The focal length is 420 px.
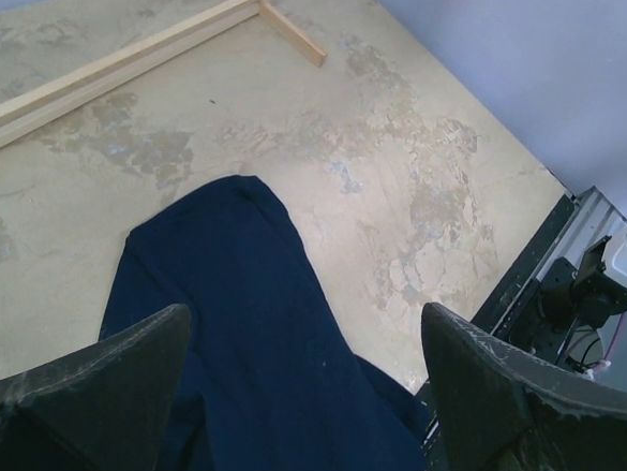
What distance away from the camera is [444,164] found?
66.8 centimetres

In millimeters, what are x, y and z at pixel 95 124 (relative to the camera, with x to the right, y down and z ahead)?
(-265, -134, 514)

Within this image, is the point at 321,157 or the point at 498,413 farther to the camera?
the point at 321,157

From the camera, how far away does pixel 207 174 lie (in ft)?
1.748

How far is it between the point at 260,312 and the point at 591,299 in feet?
1.297

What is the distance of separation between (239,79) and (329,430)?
1.582 ft

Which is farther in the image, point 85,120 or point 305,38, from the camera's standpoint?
point 305,38

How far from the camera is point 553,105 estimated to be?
0.713 m

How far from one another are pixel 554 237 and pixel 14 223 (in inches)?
29.70

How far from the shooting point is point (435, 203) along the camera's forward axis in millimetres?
629

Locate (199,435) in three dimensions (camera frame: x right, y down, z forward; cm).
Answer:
(-10.1, 17.7, 36.8)

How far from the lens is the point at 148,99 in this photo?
0.552 metres

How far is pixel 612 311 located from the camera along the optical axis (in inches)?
19.13

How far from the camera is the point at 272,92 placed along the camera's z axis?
24.40 inches

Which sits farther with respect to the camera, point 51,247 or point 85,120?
point 85,120

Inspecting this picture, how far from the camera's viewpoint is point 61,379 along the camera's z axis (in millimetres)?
82

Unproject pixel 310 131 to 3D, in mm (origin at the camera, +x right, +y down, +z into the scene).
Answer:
(-4, -152, 612)

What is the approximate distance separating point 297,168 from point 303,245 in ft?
0.383

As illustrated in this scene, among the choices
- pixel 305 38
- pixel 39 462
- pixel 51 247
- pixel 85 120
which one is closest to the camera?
pixel 39 462

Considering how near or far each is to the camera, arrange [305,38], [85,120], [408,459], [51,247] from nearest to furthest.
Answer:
[408,459] < [51,247] < [85,120] < [305,38]

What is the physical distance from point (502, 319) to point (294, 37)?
529 mm

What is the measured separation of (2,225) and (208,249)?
0.208m

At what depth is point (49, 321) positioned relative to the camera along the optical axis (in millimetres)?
415
